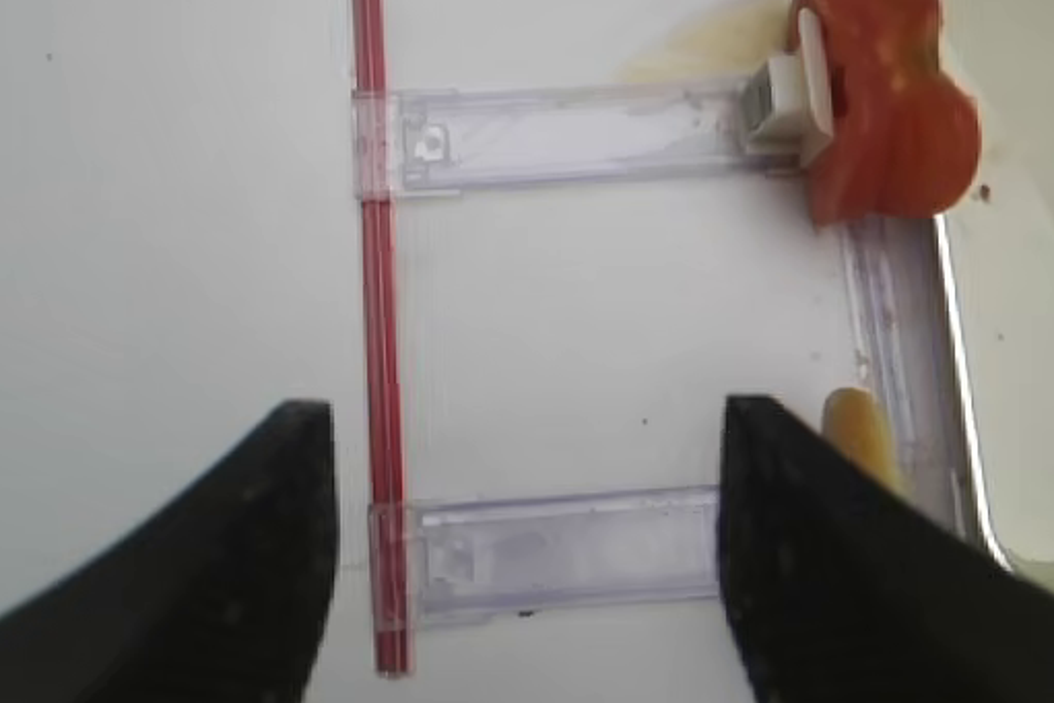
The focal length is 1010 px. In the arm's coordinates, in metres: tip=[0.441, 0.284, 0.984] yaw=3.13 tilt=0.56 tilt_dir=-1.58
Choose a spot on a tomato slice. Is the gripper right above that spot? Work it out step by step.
Tomato slice: pixel (902, 155)
Where the gripper would land: (518, 441)
Offset right in the picture ≈ 0.113 m
Offset up in the picture ≈ 0.083 m
Picture right, in the arm's axes = (cos(yaw), sin(yaw)) = (cos(3.13), sin(3.13)) = (-1.000, 0.012)
Picture up, in the arm's axes = (-sin(yaw), cos(yaw)) = (-0.012, -1.000)
Move = offset right * picture right + offset up * picture up = 0.113 * (-1.000, 0.012) + 0.083 * (-0.012, -1.000) = (-0.114, -0.082) m
Goal = tip + move = (0.441, 0.284) + (-0.114, -0.082) = (0.327, 0.202) m
Distance to move = sqrt((-0.114)^2 + (-0.082)^2) = 0.140 m
Lined up (within 0.02 m)? 0.140 >= 0.02, so no
